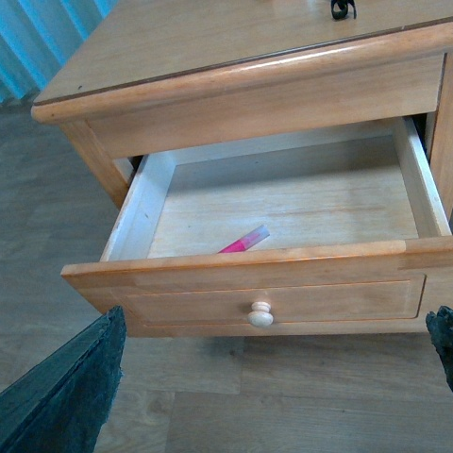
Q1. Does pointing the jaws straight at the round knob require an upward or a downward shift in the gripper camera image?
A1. down

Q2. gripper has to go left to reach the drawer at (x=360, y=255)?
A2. no

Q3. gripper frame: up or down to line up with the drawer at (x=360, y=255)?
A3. down

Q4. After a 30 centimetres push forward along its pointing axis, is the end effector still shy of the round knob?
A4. no

